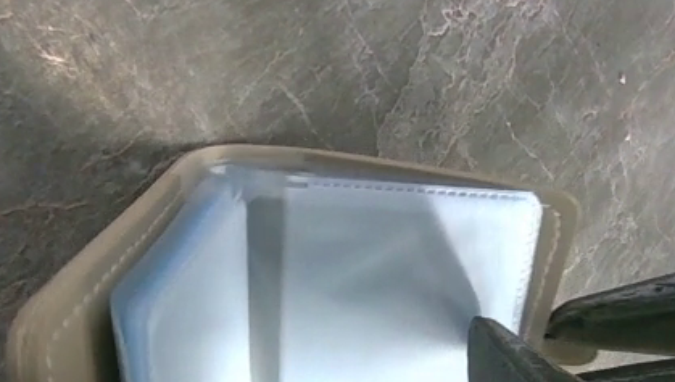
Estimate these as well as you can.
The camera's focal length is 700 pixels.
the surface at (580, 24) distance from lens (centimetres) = 21.1
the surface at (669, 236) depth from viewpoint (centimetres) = 29.4
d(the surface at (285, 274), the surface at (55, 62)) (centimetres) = 5.7
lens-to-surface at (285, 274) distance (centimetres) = 13.7
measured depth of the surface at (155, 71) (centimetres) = 13.2
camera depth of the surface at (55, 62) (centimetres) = 12.0
